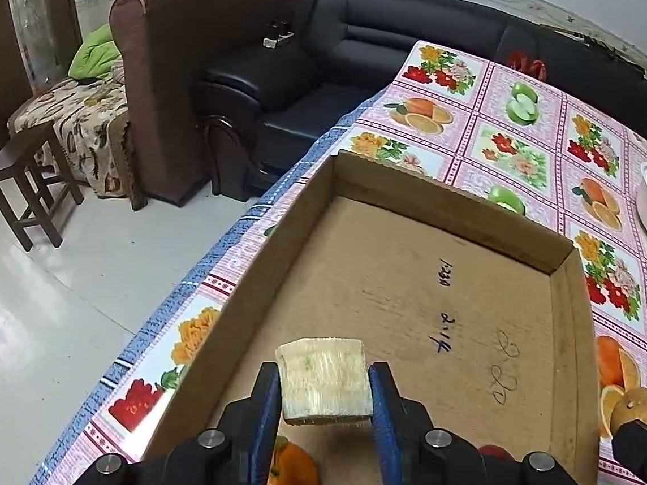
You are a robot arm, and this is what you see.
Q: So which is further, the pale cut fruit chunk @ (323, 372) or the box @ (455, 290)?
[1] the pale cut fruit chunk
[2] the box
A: [2] the box
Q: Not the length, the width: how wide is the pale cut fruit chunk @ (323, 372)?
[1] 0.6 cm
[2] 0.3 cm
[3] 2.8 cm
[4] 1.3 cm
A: [3] 2.8 cm
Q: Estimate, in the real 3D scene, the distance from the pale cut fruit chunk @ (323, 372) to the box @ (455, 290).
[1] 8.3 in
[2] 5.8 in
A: [2] 5.8 in
